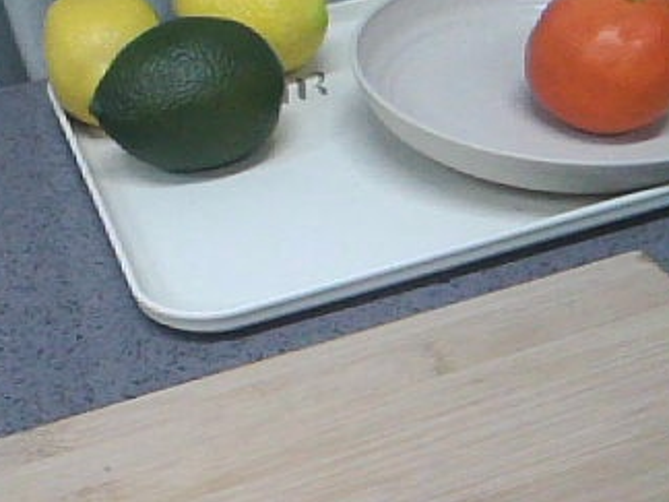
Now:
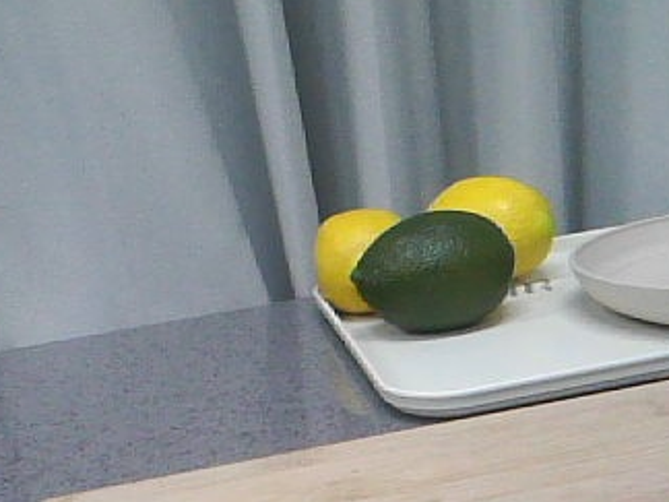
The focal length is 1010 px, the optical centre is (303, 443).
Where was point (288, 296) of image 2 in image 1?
[18, 76]
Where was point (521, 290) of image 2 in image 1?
[294, 91]
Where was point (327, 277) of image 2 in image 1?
[62, 88]
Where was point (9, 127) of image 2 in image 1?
out of view
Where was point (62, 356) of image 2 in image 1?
out of view
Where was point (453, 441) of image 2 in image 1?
[218, 411]
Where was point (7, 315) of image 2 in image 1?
out of view
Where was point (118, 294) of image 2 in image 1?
out of view
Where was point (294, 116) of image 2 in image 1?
out of view
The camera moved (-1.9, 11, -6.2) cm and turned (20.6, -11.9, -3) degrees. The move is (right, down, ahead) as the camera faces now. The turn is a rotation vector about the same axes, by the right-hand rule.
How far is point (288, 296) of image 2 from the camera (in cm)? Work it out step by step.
Same point in image 1: (18, 76)
Lens distortion: small
Corrected for the turn = (18, 76) rotated by (-20.6, 11.9, 3) degrees = (256, 453)
Parallax in y = 453 - 296 = 157 px
Pixels from centre = 453 - 443 = 10 px
Depth = (focal length · move down - pixels from centre · move ahead) / parallax = (1010 · 11 - 10 · (-6.2)) / 157 = (11110 - (-62)) / 157 = 11172 / 157 = 71.2 cm
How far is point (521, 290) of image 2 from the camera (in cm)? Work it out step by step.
Same point in image 1: (294, 91)
Lens distortion: small
Corrected for the turn = (294, 91) rotated by (-20.6, 11.9, 3) degrees = (512, 471)
Parallax in y = 471 - 290 = 181 px
Pixels from centre = 471 - 443 = 28 px
Depth = (focal length · move down - pixels from centre · move ahead) / parallax = (1010 · 11 - 28 · (-6.2)) / 181 = (11110 - (-173.6)) / 181 = 11283.6 / 181 = 62.3 cm
